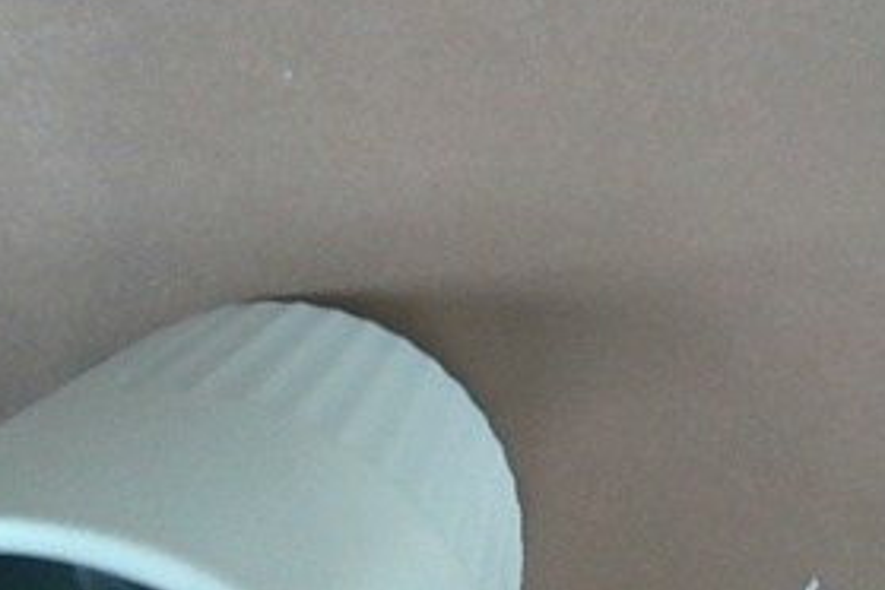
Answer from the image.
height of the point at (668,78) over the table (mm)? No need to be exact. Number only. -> 0
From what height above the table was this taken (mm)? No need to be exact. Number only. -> 184
